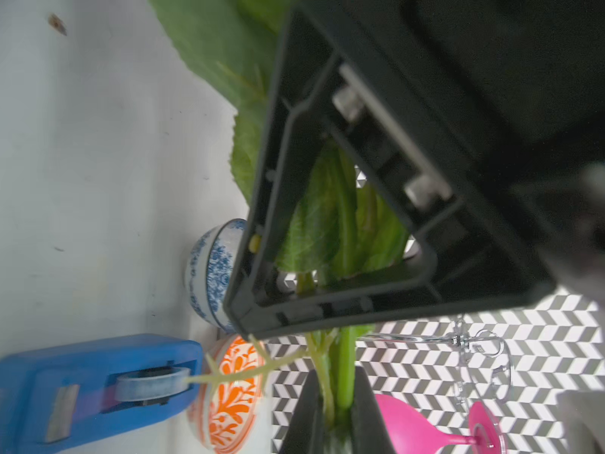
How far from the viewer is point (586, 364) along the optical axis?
1.228 ft

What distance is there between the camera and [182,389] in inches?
8.37

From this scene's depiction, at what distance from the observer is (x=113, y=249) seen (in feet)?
0.715

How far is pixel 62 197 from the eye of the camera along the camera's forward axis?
0.604ft

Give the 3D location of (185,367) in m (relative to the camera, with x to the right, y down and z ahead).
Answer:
(-0.100, 0.113, 0.222)

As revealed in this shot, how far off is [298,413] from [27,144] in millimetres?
216

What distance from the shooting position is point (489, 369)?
16.52 inches

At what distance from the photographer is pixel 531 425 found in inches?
15.23

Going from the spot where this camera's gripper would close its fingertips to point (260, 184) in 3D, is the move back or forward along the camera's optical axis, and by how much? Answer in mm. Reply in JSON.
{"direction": "back", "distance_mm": 28}

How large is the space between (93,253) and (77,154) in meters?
0.068

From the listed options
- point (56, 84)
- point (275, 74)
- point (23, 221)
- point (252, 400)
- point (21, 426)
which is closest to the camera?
point (275, 74)

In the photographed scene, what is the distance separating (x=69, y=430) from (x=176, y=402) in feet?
0.232

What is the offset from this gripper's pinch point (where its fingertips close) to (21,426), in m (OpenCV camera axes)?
(-0.154, 0.043, 0.047)

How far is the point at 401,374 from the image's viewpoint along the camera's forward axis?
460 millimetres

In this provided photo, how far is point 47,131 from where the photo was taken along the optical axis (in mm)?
179

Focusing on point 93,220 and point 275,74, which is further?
point 93,220

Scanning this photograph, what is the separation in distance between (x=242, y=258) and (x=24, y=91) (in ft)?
0.643

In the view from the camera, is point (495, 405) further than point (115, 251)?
Yes

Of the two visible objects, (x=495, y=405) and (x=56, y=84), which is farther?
(x=495, y=405)

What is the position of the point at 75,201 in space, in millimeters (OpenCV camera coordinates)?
(-159, -16, 192)

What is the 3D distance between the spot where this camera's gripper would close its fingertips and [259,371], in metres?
0.145

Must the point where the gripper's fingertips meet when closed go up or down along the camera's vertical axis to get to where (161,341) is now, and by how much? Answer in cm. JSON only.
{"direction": "down", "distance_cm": 3.6}

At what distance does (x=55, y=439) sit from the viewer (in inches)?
5.80

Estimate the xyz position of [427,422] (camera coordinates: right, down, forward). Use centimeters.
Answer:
(13.9, 20.3, 26.6)

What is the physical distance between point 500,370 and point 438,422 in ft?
0.454

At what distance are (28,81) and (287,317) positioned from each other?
21.9 cm

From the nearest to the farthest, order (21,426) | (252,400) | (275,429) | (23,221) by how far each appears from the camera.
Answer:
(21,426) < (23,221) < (252,400) < (275,429)
